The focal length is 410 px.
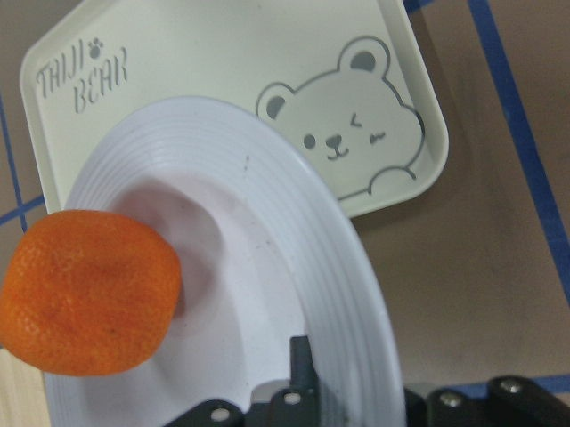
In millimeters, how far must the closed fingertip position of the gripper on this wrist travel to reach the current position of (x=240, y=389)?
59

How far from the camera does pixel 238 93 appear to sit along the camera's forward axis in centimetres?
31.8

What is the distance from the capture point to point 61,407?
0.23 metres

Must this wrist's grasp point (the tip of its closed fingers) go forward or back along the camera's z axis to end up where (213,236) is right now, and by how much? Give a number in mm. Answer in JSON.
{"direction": "forward", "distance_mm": 40}

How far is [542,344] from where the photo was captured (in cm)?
23.2

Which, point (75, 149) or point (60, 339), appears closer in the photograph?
point (60, 339)

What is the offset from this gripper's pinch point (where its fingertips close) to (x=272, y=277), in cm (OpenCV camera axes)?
(-1.8, -3.0, 2.3)

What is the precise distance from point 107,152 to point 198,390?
0.433ft

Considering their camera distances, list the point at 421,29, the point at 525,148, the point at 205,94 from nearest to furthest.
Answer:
the point at 525,148 → the point at 421,29 → the point at 205,94

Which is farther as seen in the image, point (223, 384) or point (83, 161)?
point (83, 161)

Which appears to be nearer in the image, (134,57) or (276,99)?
(276,99)

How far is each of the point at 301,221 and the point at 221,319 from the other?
0.09 m

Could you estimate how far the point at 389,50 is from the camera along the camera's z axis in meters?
0.26

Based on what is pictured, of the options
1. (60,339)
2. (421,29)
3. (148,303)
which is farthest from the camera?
(421,29)

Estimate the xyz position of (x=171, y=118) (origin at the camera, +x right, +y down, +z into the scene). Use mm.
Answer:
(-51, -42, 184)

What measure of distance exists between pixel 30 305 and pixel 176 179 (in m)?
0.09

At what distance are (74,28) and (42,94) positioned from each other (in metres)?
0.08

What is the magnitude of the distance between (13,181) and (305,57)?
0.37 m

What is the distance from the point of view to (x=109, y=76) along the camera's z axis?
0.38 m

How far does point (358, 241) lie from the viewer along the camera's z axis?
13.7 cm

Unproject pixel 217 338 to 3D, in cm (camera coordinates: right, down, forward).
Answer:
(-3.5, 6.3, 21.0)

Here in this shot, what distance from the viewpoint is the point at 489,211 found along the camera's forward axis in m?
0.24

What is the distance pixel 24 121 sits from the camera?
0.45 meters

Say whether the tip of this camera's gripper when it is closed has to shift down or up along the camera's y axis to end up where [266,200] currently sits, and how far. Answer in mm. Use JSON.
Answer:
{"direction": "up", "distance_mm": 63}

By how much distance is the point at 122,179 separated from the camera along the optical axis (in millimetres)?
207

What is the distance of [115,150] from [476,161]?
20.2cm

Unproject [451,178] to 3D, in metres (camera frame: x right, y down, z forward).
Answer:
(0.100, -0.021, 0.251)
